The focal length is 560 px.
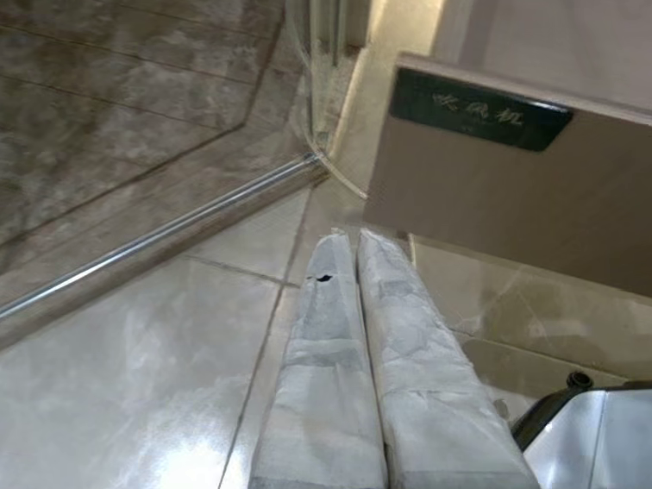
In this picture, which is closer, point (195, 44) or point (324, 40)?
point (324, 40)

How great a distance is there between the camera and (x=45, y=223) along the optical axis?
75.5cm

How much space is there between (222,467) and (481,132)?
53.3cm

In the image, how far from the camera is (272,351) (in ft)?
2.389

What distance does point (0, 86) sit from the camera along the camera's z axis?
819mm

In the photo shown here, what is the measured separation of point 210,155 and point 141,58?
196 mm

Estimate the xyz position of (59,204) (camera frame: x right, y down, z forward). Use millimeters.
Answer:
(-370, -54, 763)

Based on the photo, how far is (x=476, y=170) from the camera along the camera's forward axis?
394 millimetres

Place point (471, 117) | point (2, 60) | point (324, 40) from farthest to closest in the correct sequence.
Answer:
point (2, 60)
point (324, 40)
point (471, 117)

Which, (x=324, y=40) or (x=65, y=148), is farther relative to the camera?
(x=65, y=148)

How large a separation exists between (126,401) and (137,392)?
1.8 cm

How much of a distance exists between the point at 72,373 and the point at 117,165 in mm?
291

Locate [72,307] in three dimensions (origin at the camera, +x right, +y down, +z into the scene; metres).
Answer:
(-0.340, 0.085, 0.731)

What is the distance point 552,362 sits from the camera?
736mm

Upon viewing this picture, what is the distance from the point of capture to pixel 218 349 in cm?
72.7

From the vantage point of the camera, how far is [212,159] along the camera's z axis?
2.562ft

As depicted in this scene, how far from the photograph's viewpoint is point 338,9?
2.317ft

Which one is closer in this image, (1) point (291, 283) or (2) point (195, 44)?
(1) point (291, 283)

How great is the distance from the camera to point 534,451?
0.443 metres

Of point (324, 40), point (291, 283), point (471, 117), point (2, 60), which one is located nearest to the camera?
point (471, 117)

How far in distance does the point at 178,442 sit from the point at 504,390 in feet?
1.372

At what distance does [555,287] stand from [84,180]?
2.182 ft

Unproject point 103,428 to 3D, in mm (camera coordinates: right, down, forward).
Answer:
(-286, 237, 692)
